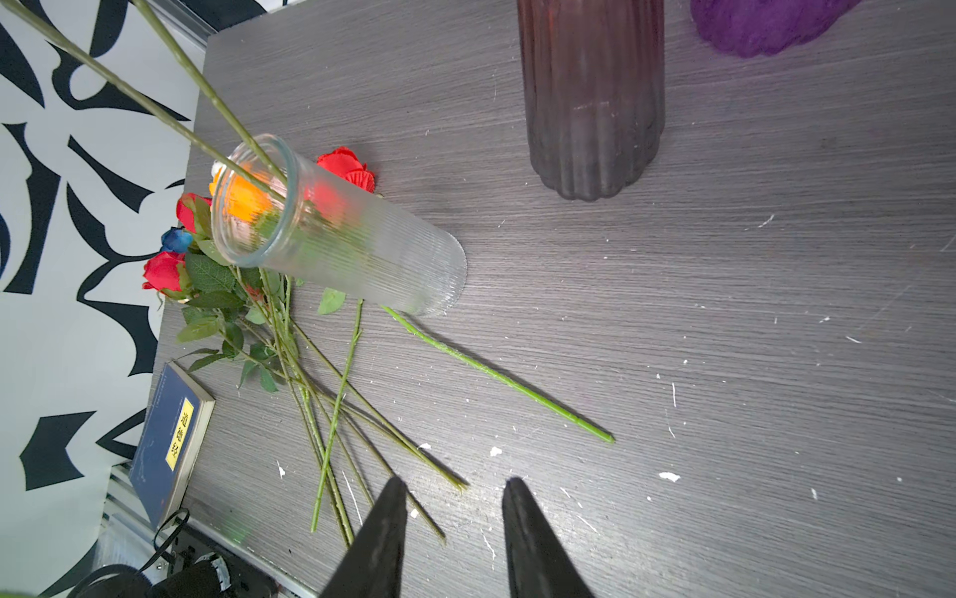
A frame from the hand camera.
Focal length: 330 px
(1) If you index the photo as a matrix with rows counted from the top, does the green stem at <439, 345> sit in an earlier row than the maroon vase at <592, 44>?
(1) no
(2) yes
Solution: (1) no
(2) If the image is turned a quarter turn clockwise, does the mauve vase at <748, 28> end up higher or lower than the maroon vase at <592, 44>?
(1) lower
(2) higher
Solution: (1) lower
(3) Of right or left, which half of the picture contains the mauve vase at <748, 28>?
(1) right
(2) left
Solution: (1) right
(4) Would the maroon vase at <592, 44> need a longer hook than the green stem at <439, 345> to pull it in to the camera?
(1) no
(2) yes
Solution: (1) no
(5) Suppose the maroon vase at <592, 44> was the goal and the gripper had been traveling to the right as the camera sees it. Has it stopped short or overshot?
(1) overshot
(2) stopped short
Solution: (2) stopped short
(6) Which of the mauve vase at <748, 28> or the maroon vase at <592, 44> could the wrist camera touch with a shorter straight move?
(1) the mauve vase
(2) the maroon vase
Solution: (2) the maroon vase
